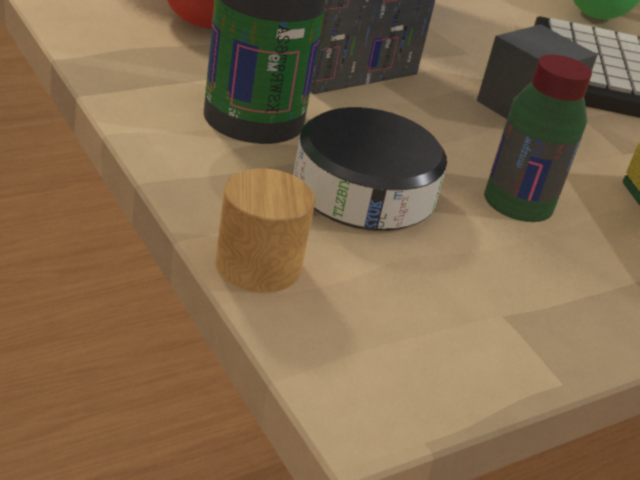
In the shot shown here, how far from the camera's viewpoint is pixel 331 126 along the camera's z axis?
0.541 meters

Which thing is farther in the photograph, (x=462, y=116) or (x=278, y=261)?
(x=462, y=116)

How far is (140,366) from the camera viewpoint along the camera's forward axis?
4.431 feet

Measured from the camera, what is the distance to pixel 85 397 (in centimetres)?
128.7

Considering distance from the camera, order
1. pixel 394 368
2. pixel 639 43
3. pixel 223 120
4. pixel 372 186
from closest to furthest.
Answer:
pixel 394 368 < pixel 372 186 < pixel 223 120 < pixel 639 43

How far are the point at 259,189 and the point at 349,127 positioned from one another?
0.342ft

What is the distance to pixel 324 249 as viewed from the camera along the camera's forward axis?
505 mm

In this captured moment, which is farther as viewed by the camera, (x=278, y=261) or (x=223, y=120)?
(x=223, y=120)

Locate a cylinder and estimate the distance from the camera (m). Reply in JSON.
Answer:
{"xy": [263, 229], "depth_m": 0.444}

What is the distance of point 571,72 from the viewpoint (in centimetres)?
51.9

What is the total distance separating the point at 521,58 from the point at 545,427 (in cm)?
29.1

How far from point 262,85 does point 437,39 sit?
0.246 m

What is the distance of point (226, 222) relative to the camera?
1.491ft

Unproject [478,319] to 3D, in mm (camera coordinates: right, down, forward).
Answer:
(80, 40, 478)

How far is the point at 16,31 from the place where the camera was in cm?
68.8

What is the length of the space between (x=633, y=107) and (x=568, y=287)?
238 mm

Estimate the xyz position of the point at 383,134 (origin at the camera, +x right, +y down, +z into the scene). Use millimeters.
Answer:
(36, -60, 544)

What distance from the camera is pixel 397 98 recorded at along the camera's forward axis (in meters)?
0.661
